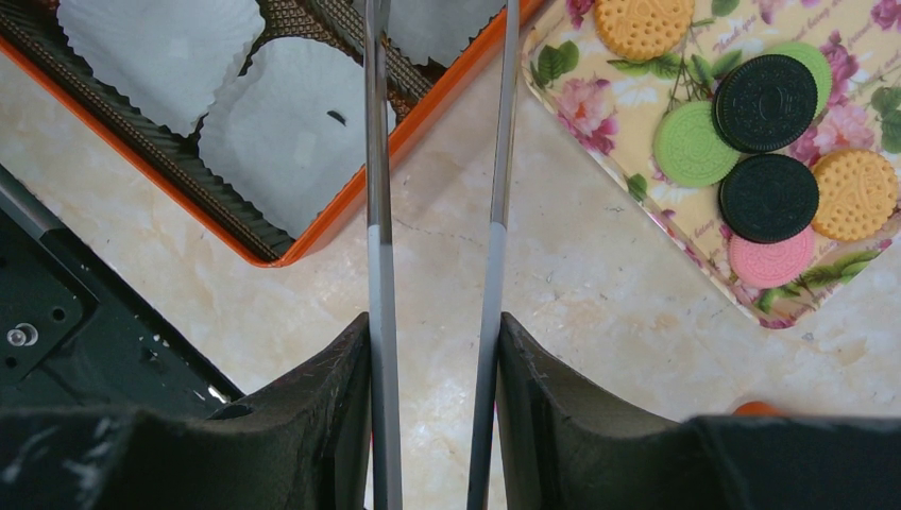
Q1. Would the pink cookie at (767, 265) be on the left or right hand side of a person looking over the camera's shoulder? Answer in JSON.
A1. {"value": "right"}

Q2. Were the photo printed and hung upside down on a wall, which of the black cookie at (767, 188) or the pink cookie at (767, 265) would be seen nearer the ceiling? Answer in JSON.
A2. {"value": "the pink cookie"}

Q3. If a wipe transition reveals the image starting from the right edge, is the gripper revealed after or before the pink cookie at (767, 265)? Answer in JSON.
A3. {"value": "after"}

